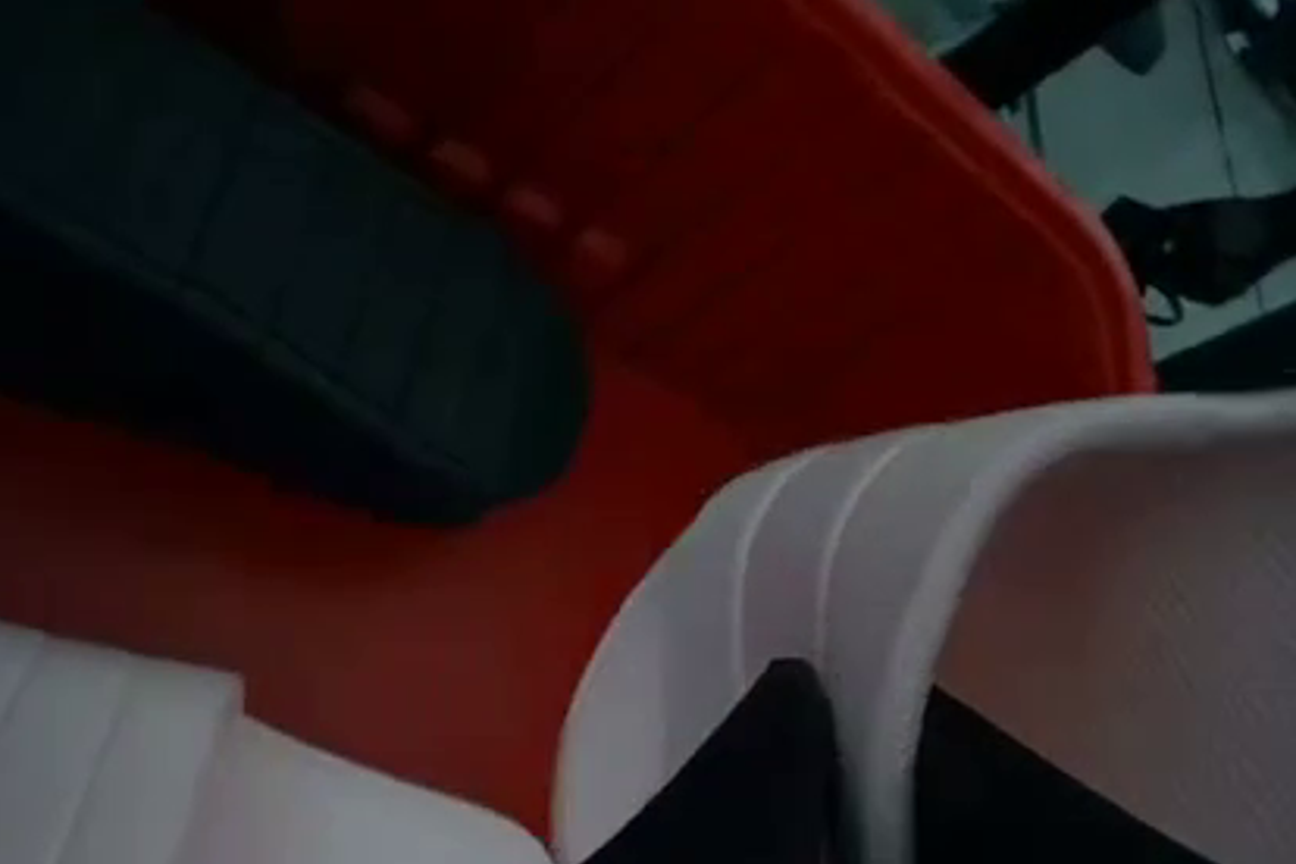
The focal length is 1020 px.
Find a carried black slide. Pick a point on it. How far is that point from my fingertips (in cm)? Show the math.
Where the fingertips would meet: pixel (845, 721), depth ≈ 11.0 cm
Carried black slide: pixel (61, 205), depth ≈ 25.7 cm
Ahead = object depth − fingertip depth = 25.7 − 11.0 = 14.7 cm
Right of the fingertips ≈ -18.7 cm
Down from the fingertips ≈ -10.6 cm
Distance = √(ahead² + right² + down²) = √(14.7² + (-18.7)² + (-10.6)²) = 26.0 cm
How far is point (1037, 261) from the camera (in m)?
0.372
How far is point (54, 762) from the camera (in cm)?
23.4
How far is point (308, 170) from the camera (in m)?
0.313
